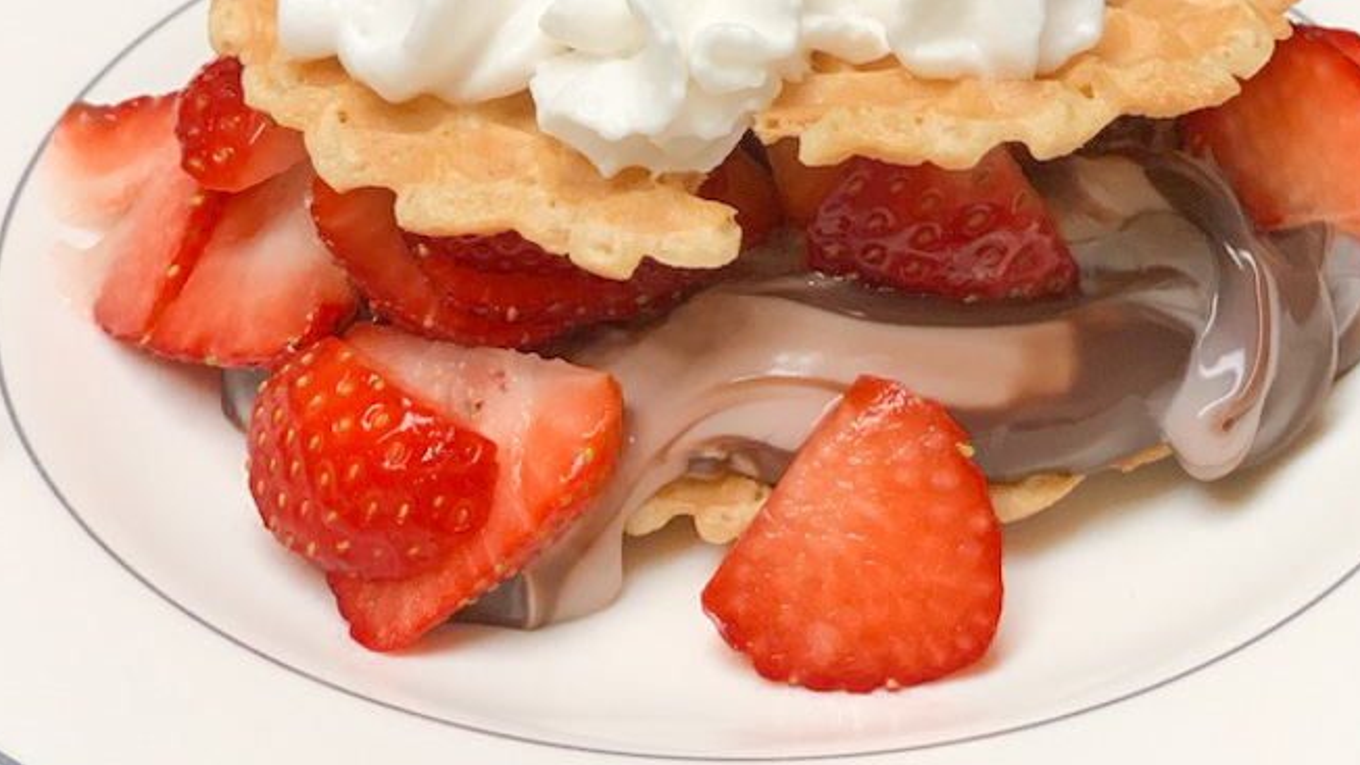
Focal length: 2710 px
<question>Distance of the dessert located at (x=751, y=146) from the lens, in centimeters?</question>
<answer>32.9 cm</answer>
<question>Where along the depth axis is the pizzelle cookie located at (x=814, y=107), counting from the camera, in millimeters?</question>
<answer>308 mm</answer>
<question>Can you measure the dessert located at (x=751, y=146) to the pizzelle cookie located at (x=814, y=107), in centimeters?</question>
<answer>2.3 cm</answer>
